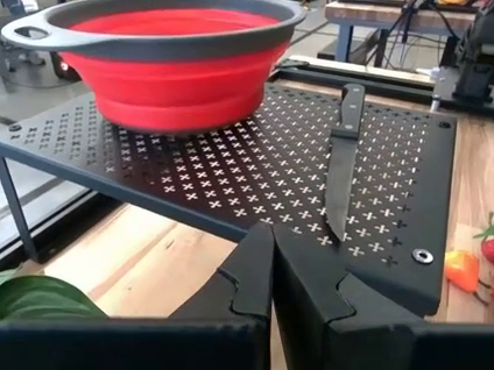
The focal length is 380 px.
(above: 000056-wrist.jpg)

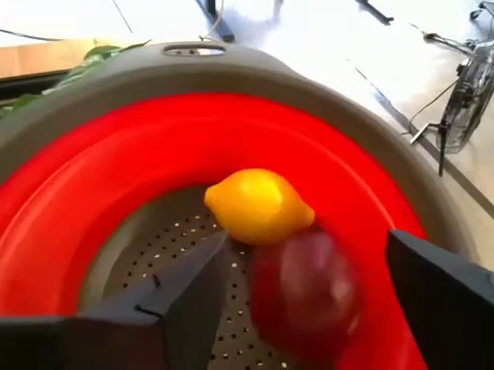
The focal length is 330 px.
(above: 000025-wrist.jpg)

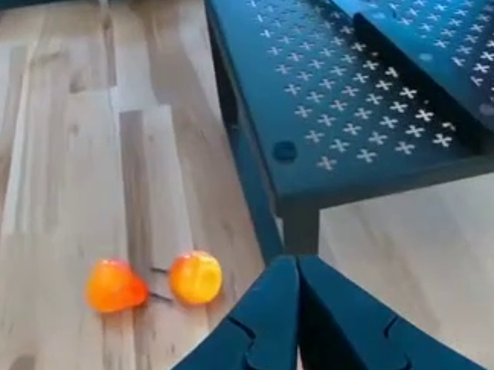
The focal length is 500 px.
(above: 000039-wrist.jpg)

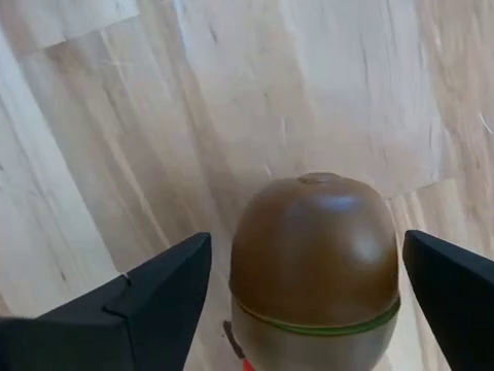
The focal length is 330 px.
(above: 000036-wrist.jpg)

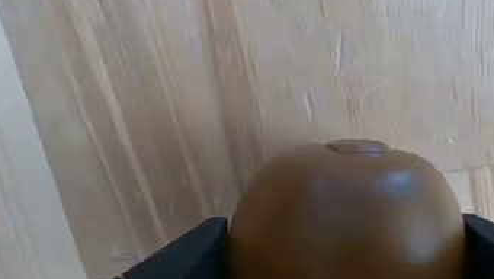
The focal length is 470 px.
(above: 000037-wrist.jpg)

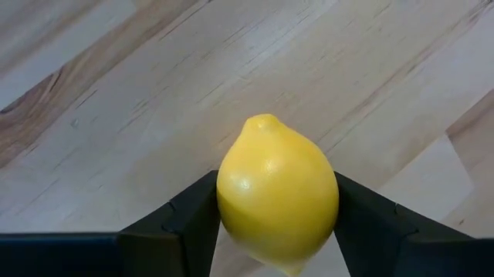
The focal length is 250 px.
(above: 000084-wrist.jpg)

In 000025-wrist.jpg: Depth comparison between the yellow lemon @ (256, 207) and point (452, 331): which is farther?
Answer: The yellow lemon @ (256, 207).
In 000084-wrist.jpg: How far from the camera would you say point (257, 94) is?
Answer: 4.2 inches.
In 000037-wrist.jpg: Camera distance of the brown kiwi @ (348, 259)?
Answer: 3.2 inches.
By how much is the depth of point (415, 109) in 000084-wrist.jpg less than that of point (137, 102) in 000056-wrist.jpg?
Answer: 4.9 inches.
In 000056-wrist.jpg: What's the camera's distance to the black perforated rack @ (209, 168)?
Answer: 9.6 inches.
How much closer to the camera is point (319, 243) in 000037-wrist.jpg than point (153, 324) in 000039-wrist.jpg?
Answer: 8.4 inches.
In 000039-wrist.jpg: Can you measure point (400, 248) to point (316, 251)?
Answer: 5.1 inches.
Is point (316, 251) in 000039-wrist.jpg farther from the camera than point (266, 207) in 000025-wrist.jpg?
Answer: Yep.
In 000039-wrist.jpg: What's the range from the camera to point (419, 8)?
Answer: 10.2 inches.
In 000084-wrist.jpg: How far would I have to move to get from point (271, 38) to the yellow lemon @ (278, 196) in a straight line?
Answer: 2.6 inches.
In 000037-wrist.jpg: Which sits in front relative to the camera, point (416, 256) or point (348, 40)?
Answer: Point (416, 256).
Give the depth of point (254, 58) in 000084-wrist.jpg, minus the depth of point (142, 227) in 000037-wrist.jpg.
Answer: -1.0 inches.
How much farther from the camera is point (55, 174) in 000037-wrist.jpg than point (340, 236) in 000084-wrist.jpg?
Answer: 1.7 inches.
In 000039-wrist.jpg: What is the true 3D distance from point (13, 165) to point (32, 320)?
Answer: 5.7 inches.
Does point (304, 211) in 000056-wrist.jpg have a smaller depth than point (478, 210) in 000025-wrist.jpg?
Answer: Yep.
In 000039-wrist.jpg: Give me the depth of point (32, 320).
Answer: 11.9 inches.
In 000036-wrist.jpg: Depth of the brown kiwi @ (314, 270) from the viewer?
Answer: 3.3 inches.
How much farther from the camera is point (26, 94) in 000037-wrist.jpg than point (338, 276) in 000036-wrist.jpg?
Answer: 1.5 inches.
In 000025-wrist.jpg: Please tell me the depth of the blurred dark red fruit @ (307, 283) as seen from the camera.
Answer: 6.4 inches.
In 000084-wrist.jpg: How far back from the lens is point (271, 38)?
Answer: 4.1 inches.
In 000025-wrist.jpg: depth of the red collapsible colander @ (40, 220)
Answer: 6.0 inches.
